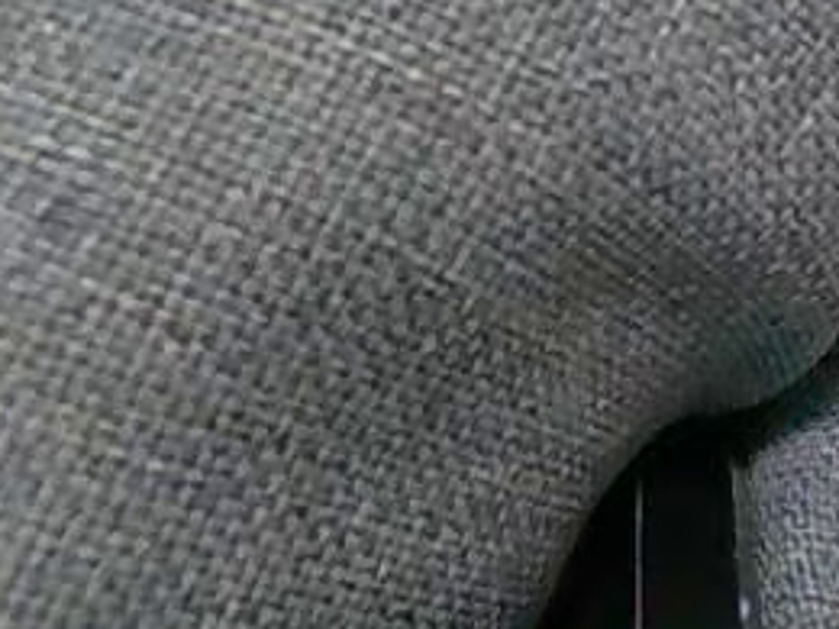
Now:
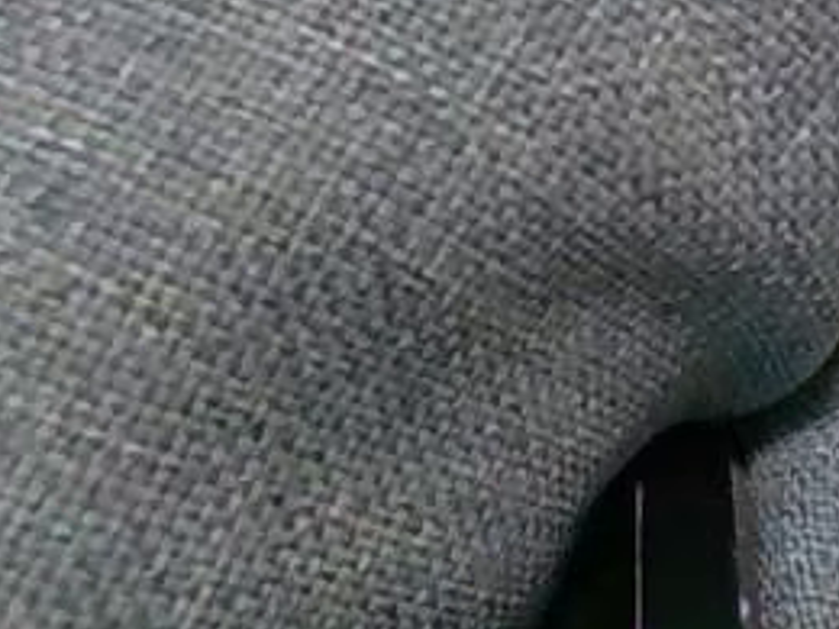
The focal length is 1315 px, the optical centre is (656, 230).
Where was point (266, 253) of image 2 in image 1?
moved
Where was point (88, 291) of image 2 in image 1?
moved
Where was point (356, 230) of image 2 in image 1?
moved
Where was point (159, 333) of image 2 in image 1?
moved
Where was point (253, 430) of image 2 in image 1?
moved
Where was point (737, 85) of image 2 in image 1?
moved
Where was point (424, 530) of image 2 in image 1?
moved
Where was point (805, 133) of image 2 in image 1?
moved
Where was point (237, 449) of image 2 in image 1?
moved
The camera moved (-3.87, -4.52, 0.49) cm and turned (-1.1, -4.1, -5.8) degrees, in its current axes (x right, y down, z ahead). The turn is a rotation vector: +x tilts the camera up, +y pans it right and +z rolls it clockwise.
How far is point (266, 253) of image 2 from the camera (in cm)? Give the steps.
Match in image 1: it moved, so can't triangulate
Depth by eye ≈ 5.9 cm
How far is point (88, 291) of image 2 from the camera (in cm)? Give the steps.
Match in image 1: it moved, so can't triangulate
Depth by eye ≈ 5.8 cm
